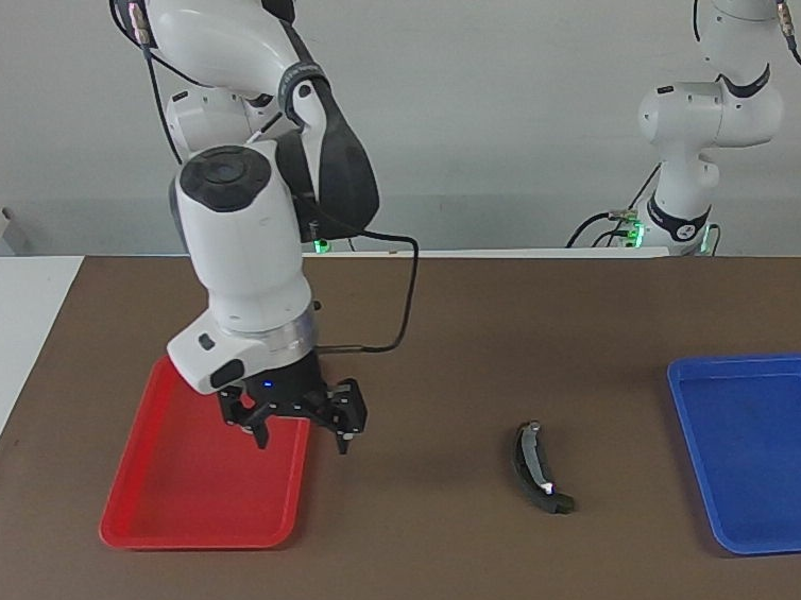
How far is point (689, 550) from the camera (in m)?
0.920
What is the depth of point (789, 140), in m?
1.796
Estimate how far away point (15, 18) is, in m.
1.441
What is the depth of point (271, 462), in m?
0.985
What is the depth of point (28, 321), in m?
1.133
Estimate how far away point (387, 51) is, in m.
1.543
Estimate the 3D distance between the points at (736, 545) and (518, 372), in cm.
42.5
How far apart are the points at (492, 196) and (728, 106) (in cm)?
89.4
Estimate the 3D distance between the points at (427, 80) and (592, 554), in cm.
124.1
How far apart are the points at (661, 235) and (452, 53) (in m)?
0.684
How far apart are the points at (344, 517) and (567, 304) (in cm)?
54.7
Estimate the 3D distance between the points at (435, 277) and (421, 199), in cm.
76.6
